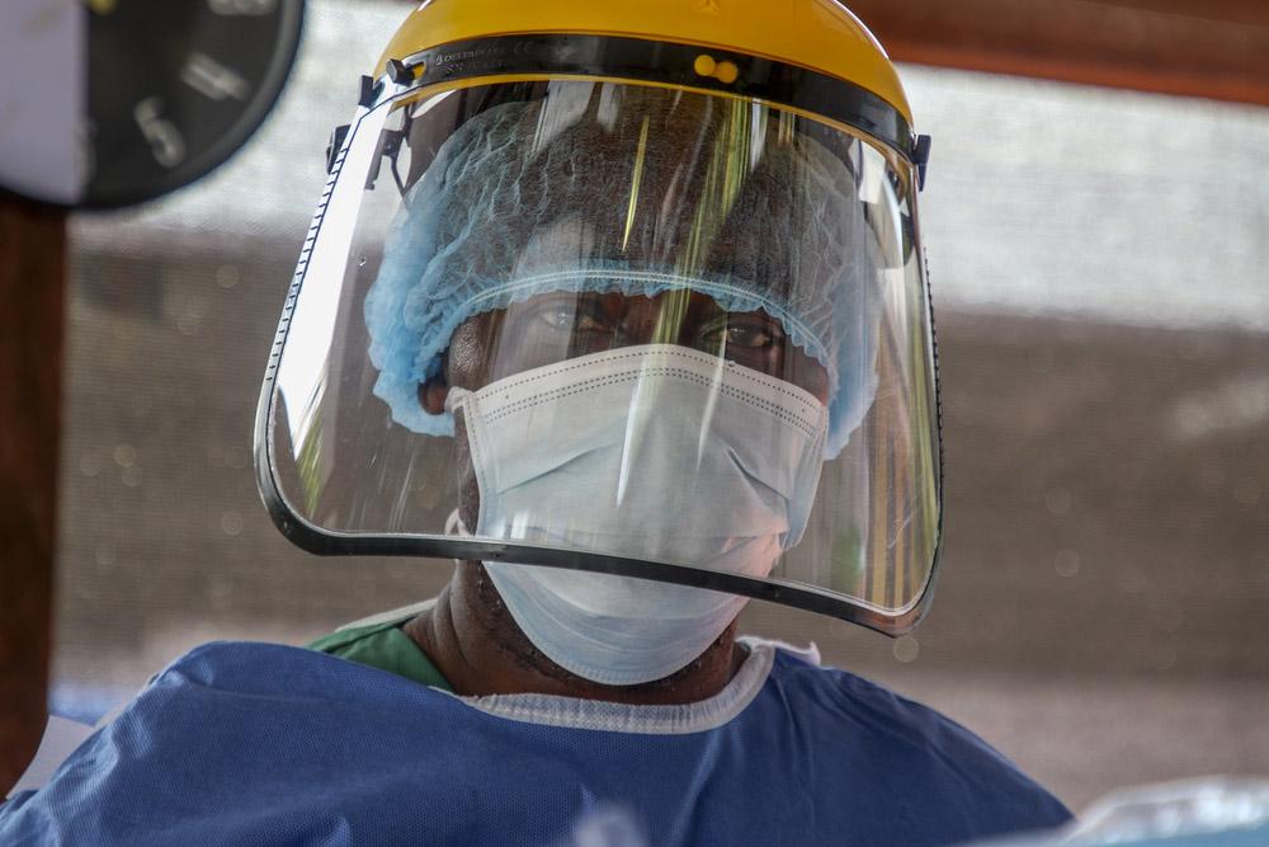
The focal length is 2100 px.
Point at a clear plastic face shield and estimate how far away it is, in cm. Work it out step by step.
Location: (613, 349)
Endpoints: (293, 299), (933, 395)
Span in pixels = √((933 − 293)² + (395 − 299)²) = 647 px
Actual span ≈ 30.3 cm
Depth = focal length × actual span ÷ span in pixels = 2100 × 30.3 ÷ 647 = 98.3 cm
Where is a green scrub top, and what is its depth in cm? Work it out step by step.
Location: (383, 652)
Endpoints: (324, 635), (452, 687)
Span in pixels = √((452 − 324)² + (687 − 635)²) = 138 px
Actual span ≈ 6.9 cm
Depth = focal length × actual span ÷ span in pixels = 2100 × 6.9 ÷ 138 = 105.0 cm
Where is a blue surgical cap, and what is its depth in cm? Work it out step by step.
Location: (597, 239)
Endpoints: (387, 235), (871, 231)
Span in pixels = √((871 − 387)² + (235 − 231)²) = 484 px
Actual span ≈ 22.6 cm
Depth = focal length × actual span ÷ span in pixels = 2100 × 22.6 ÷ 484 = 98.1 cm
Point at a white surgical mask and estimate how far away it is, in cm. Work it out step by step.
Location: (637, 497)
Endpoints: (493, 577), (812, 398)
Span in pixels = √((812 − 493)² + (577 − 398)²) = 366 px
Actual span ≈ 16.6 cm
Depth = focal length × actual span ÷ span in pixels = 2100 × 16.6 ÷ 366 = 95.2 cm
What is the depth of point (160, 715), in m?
0.926
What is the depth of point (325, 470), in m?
1.003
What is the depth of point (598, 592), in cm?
95.9
